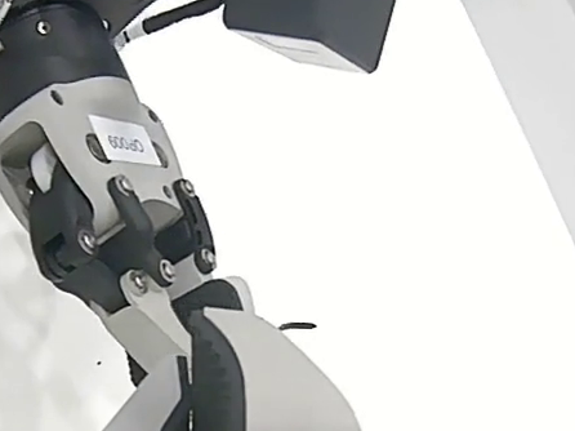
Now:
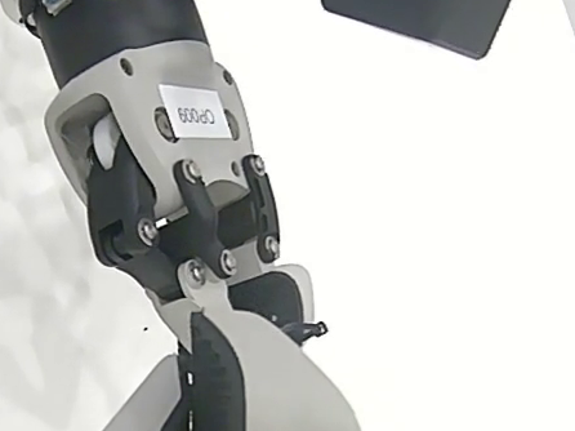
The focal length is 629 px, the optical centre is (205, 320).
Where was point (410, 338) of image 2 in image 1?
[361, 354]
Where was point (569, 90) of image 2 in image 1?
[492, 114]
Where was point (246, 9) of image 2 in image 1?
[180, 62]
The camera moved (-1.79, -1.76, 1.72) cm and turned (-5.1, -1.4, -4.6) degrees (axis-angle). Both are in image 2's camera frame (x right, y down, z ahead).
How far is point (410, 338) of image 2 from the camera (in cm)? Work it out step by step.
Match in image 1: (361, 354)
Lens distortion: small
Corrected for the turn = (361, 354) rotated by (5.1, 1.4, 4.6) degrees = (376, 311)
Shift in x = 376 − 410 = -34 px
Pixels from centre = 376 − 205 = 171 px
Depth = (focal length × move right − pixels from centre × move ahead) / shift = (629 × (-1.79) − 171 × 1.72) / (-34) = (-1125.91 − 294.12) / (-34) = -1420.03 / (-34) = 41.8 cm
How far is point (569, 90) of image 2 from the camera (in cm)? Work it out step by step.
Match in image 1: (492, 114)
Lens distortion: too large to triangulate
Depth ≈ 50.0 cm
